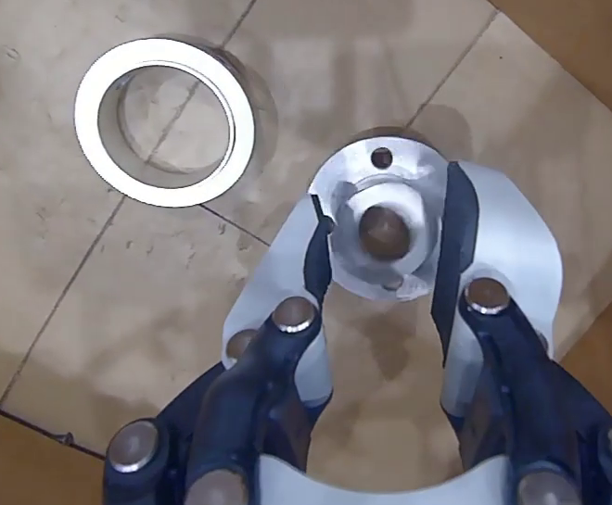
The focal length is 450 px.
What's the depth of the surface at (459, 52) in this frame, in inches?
The surface at (459, 52) sits about 5.6 in away.

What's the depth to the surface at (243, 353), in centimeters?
8.8 cm, roughly.

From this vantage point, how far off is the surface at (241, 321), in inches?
Around 3.9 in.

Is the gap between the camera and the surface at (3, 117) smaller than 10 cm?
no

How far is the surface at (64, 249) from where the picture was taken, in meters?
It's roughly 0.177 m from the lens.

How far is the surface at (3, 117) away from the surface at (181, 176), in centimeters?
Best guess: 6.0 cm.

